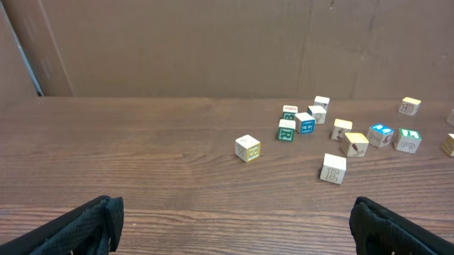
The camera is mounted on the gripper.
Operator: left or right: which way does the white printed cube located at 246,144 go to reach the butterfly cube located at 380,133?
A: left
B: right
Robot: B
Operator: Is your hand currently to the right of the cream cube located at 342,125?
A: No
B: Yes
Robot: A
